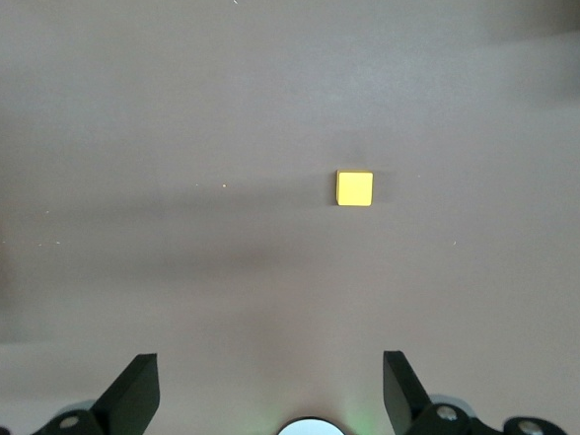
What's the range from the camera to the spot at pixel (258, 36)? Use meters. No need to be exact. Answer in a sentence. In camera coordinates, the spot at pixel (258, 36) has a depth of 0.57m.
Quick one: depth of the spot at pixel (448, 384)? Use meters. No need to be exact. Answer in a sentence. The depth of the spot at pixel (448, 384) is 0.68m.
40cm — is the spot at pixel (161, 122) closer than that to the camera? No
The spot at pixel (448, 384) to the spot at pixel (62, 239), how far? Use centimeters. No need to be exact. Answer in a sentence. The estimated distance from the spot at pixel (62, 239) to the spot at pixel (448, 384) is 73cm.
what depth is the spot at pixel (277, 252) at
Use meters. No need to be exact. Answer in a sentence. The spot at pixel (277, 252) appears at a camera distance of 0.65m.
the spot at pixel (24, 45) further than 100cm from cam No
